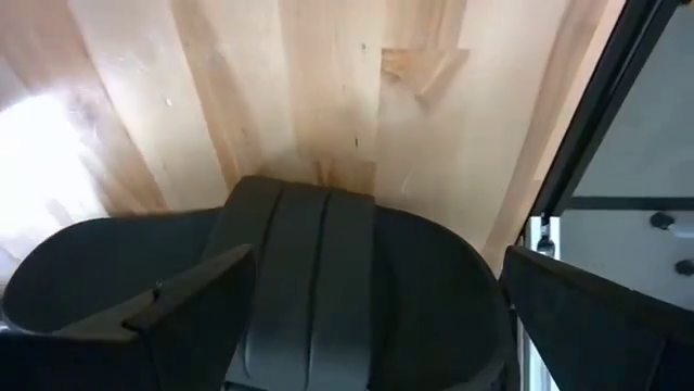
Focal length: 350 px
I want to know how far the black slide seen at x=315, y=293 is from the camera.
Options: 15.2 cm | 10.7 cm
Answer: 15.2 cm
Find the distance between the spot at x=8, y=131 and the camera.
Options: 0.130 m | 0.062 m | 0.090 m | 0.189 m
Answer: 0.189 m
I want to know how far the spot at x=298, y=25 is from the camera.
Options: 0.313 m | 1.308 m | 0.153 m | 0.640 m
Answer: 0.153 m
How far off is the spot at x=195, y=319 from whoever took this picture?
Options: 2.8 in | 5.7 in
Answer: 2.8 in
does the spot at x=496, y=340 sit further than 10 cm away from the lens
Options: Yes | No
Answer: Yes
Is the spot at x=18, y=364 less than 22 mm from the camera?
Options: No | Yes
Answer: No
